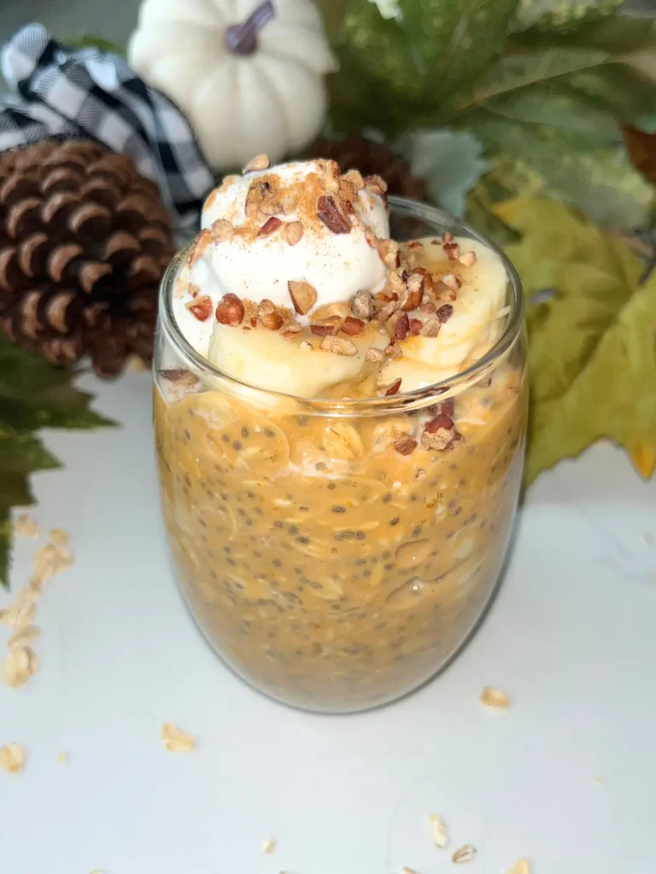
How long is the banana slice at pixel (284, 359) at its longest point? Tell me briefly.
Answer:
2.9 centimetres or so.
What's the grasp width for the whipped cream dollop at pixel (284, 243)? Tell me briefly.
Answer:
The whipped cream dollop at pixel (284, 243): about 4.5 centimetres.
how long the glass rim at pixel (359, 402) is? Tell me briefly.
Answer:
Probably 7.0 centimetres.
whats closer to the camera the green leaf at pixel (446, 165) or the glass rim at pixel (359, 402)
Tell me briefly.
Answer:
Looks like the glass rim.
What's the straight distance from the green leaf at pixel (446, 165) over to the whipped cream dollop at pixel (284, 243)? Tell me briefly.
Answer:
Somewhere around 18.1 centimetres.
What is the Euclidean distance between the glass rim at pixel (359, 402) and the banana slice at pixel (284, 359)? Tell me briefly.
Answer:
About 1.7 centimetres apart.
